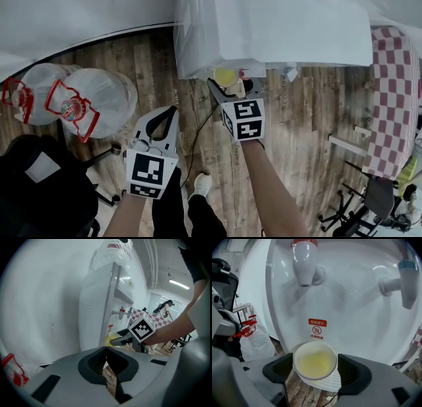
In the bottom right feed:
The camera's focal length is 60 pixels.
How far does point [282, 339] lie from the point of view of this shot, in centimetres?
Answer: It's roughly 12.7cm from the lens.
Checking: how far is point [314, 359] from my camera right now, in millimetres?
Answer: Maybe 86mm.
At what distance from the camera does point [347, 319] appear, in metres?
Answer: 0.074m, roughly.
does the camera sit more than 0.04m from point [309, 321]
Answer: Yes.
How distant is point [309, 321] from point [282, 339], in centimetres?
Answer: It's about 9.7cm.
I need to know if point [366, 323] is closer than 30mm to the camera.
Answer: No.
